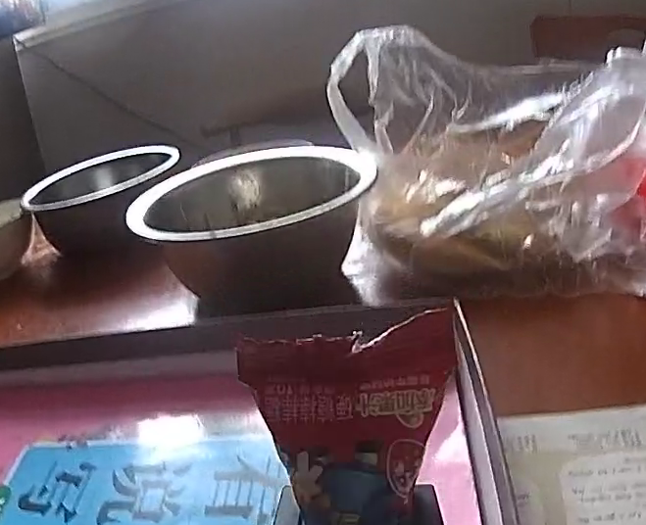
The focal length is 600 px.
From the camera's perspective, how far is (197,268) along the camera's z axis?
0.370 meters

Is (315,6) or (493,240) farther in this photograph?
(315,6)

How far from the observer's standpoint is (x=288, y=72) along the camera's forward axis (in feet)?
4.237

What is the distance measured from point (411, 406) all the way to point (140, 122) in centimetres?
138.0

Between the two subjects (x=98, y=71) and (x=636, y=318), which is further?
(x=98, y=71)

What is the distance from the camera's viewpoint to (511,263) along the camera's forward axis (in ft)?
1.180

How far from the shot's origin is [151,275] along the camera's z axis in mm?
480

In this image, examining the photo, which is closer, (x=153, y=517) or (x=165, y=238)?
(x=153, y=517)

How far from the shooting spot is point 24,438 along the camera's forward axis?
28.7cm

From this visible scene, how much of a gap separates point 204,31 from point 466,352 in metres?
1.188

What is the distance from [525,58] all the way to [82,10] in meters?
1.002

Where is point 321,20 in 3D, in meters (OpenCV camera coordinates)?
(-0.010, -0.530, 1.238)

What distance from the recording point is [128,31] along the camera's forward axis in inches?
49.69

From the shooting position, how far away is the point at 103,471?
0.256 meters

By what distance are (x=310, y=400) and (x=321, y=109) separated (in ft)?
4.208

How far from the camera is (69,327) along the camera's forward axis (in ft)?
1.381

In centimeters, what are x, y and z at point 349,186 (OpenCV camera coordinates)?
(1.8, -5.4, 42.6)

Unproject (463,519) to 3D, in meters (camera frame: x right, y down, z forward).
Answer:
(0.051, 0.094, 0.203)

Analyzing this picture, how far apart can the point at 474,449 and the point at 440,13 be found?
1171 millimetres

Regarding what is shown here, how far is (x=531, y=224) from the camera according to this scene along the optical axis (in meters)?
0.336

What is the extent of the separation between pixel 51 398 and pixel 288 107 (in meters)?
1.093

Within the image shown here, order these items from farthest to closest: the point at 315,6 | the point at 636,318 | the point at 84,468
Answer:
the point at 315,6 > the point at 636,318 > the point at 84,468

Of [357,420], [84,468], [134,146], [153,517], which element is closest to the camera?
[357,420]
